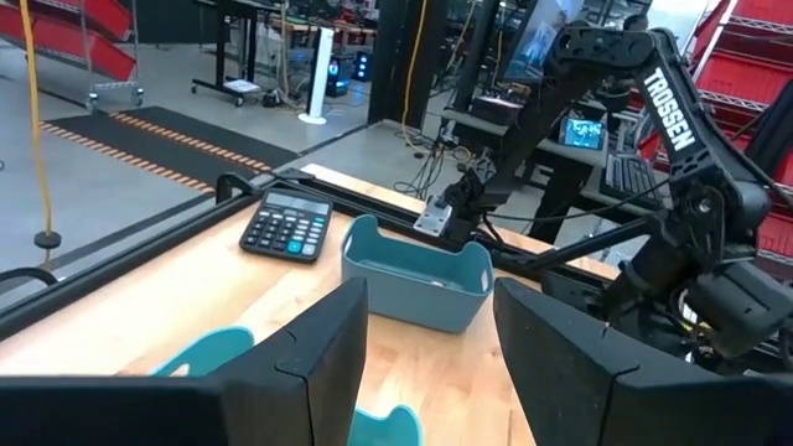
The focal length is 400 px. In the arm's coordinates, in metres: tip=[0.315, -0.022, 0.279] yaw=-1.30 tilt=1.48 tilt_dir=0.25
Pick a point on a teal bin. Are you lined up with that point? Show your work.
Teal bin: pixel (405, 283)
Where the gripper would land if lowered straight down: below the picture
Offset right in the picture ≈ 0.043 m
Offset up in the picture ≈ 0.322 m
Picture right, in the arm's axes = (cos(yaw), sin(yaw)) = (cos(-1.30), sin(-1.30)) = (0.267, -0.964)
Picture up, in the arm's axes = (-sin(yaw), cos(yaw)) = (0.964, 0.267)
Move = offset right · picture right + offset up · picture up = 0.043 · (0.267, -0.964) + 0.322 · (0.964, 0.267) = (0.322, 0.045) m
Target = tip + move = (0.315, -0.022) + (0.322, 0.045) = (0.637, 0.023) m
Distance to move = √(0.322² + 0.045²) = 0.325 m
Lined up (within 0.02 m)? 0.325 ≥ 0.02, so no
